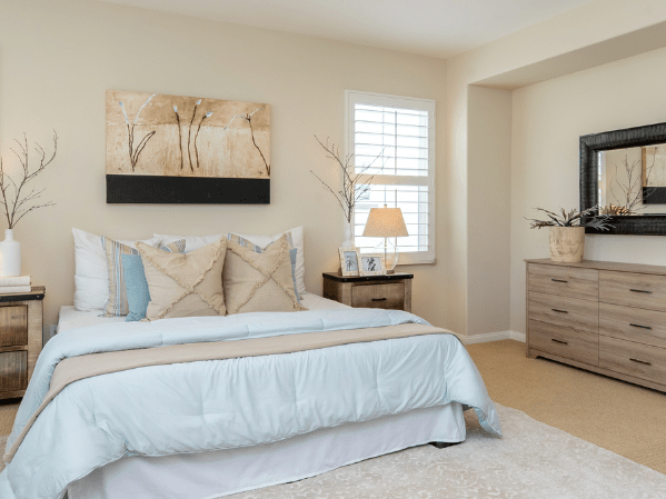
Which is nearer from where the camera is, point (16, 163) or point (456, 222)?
point (16, 163)

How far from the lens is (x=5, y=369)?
3.72m

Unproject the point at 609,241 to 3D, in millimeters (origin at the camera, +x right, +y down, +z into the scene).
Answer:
(2126, -58, 4682)

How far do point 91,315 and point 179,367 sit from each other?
1.60 m

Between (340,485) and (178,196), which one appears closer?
(340,485)

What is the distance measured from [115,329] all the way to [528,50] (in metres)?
3.57

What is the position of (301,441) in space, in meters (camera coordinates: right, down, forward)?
(-0.13, 0.83, 2.68)

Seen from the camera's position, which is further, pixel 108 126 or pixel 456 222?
pixel 456 222

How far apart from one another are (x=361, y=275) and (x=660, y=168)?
2264 millimetres

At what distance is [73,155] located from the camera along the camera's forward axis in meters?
4.33

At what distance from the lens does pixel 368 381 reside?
2.76 m

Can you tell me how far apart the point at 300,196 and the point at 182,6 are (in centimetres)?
157

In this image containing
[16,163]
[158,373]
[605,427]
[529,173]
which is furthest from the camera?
[529,173]

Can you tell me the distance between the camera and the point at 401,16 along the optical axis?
4.55m

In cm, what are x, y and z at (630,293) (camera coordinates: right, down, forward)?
(195, 29, 397)

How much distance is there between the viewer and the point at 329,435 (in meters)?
2.74

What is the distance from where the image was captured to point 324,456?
2722mm

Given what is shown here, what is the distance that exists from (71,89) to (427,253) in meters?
3.04

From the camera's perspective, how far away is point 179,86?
462cm

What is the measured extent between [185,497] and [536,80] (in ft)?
14.3

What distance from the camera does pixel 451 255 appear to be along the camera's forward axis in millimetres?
5608

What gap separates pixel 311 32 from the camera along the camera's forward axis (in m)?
4.98

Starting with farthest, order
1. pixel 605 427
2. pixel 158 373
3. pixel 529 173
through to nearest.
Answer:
pixel 529 173
pixel 605 427
pixel 158 373
